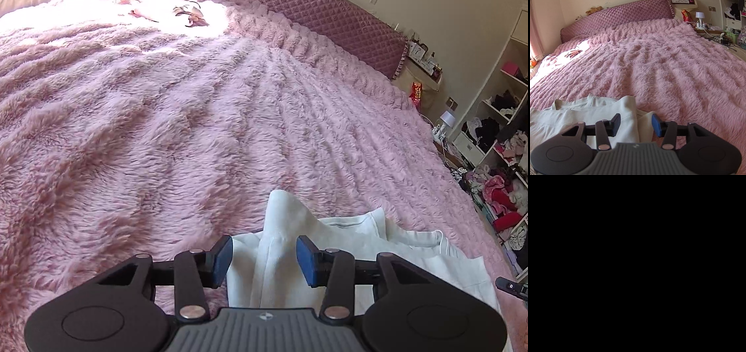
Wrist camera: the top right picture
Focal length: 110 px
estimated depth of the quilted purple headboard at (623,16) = 1342 mm.
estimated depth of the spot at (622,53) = 575 mm.
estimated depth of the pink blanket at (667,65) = 365 mm.
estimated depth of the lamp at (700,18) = 825 mm.
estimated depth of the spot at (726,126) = 132 mm.
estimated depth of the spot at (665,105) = 211 mm.
